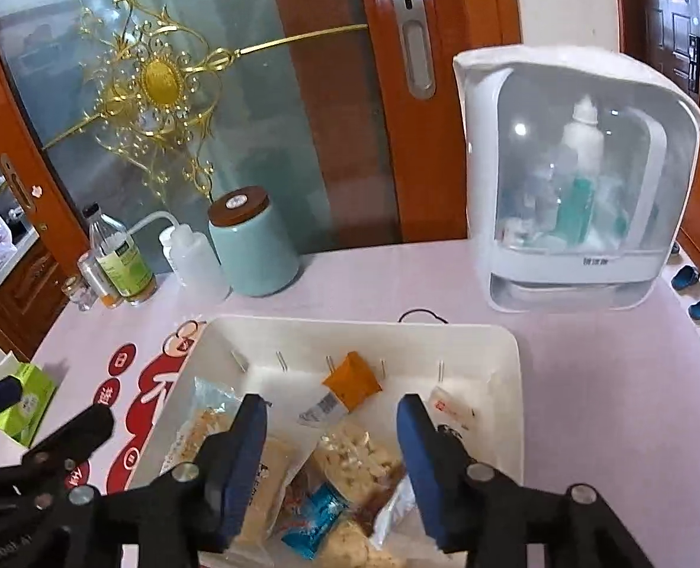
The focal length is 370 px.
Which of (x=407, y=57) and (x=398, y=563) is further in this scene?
(x=407, y=57)

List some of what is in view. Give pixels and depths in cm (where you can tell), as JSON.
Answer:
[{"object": "orange packet", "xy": [350, 381], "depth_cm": 34.7}, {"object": "blue packet", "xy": [318, 517], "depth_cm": 25.2}, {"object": "tray", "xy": [359, 330], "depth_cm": 33.6}, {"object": "bread bag", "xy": [211, 428]}]

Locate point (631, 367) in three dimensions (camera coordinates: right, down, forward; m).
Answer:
(0.330, 0.089, 0.318)

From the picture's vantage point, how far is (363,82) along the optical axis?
42.6 centimetres

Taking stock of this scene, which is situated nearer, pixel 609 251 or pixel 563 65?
pixel 563 65

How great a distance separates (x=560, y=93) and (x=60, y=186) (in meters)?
0.775

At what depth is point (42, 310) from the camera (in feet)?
3.619

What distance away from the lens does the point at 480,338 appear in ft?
1.008

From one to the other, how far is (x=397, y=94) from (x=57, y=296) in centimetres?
157.8

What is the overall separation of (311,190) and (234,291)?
197 millimetres

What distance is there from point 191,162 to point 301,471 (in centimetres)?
46.3

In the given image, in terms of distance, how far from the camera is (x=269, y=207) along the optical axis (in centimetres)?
45.7

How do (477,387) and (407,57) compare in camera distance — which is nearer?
(477,387)

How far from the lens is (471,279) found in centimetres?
46.7

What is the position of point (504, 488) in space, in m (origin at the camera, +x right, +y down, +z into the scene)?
(0.036, 0.046, 0.067)

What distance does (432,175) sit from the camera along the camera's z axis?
49.1 centimetres

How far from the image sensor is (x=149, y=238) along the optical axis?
1.939 ft

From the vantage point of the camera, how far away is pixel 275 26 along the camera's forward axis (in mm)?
374
